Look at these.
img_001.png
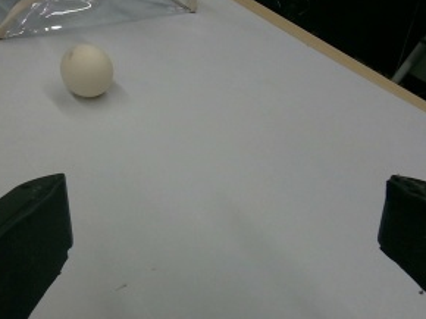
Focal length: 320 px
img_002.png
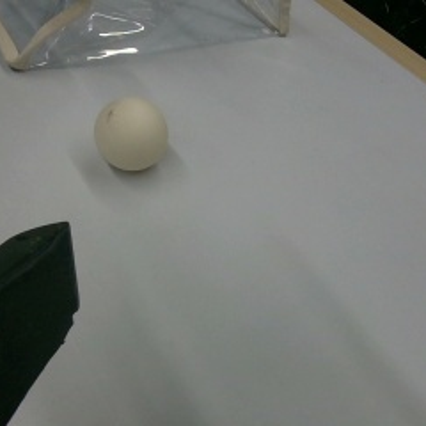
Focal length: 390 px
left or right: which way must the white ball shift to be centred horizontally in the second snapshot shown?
right
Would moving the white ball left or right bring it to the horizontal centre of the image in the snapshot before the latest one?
right
